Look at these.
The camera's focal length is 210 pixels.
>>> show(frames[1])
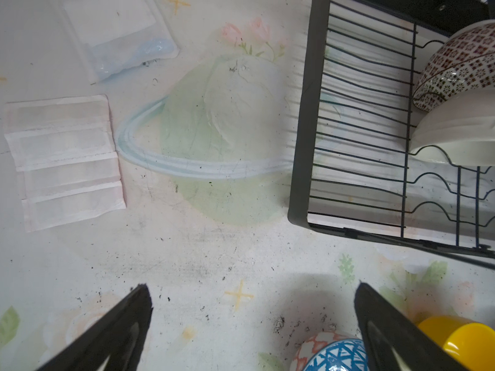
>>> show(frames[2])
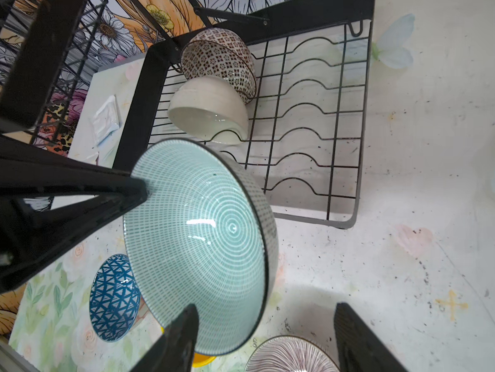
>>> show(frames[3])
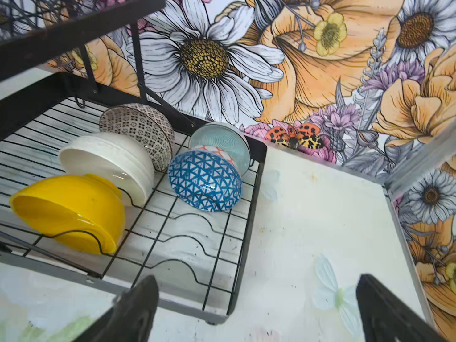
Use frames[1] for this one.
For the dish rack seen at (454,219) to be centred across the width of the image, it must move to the left.
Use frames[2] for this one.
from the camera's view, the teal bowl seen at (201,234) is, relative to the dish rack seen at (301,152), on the left.
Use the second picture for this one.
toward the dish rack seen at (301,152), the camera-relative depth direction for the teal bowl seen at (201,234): farther
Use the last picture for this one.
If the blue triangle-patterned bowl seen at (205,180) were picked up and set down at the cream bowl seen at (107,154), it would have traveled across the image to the left.
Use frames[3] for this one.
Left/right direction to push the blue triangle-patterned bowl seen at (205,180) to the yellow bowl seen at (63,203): left.
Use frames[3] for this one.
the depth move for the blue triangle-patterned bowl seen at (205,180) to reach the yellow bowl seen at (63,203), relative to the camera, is closer
